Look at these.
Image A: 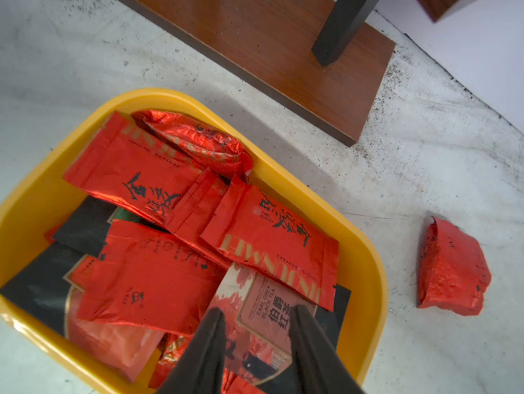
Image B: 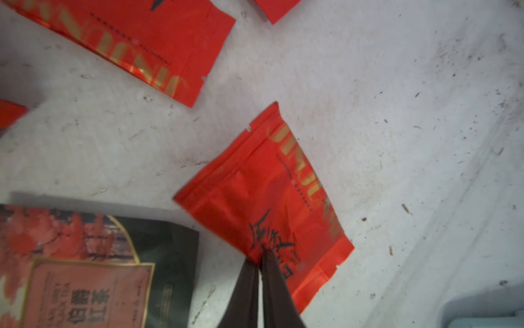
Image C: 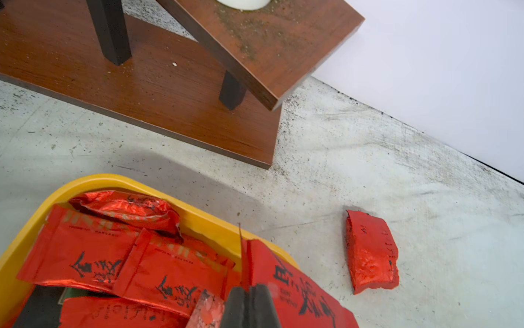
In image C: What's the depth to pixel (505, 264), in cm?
41.7
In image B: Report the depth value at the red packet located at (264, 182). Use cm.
10.7
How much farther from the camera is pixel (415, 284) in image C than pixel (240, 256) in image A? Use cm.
20.8
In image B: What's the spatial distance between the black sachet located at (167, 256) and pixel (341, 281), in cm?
10.9
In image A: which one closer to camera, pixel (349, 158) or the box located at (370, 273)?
box located at (370, 273)
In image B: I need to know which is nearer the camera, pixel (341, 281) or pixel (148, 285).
pixel (148, 285)
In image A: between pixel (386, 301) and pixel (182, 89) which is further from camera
pixel (182, 89)
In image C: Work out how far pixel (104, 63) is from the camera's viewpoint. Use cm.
30.5
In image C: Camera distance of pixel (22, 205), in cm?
23.7
